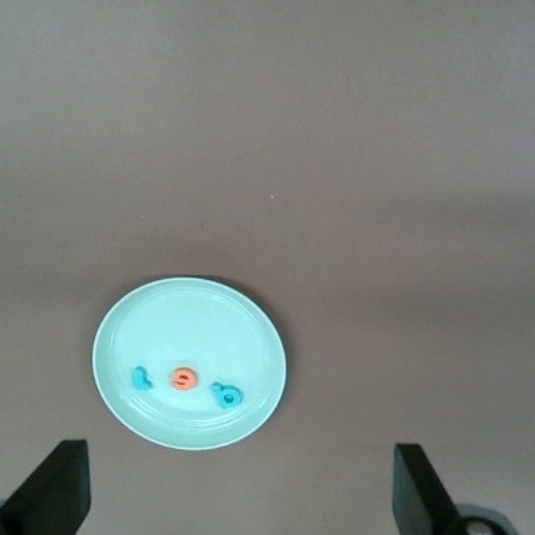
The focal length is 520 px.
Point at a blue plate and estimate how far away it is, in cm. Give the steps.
Location: (192, 327)
Endpoints: (93, 364), (284, 364)
Size in the image = 284 - 93 = 191 px
Physical size ~ 19.7 cm
Distance from the camera = focal length * physical size / size in the image = 520 * 19.7 / 191 = 53.6 cm
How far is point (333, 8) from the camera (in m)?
0.447
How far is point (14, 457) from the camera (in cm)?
60.4
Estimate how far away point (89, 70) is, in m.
0.467
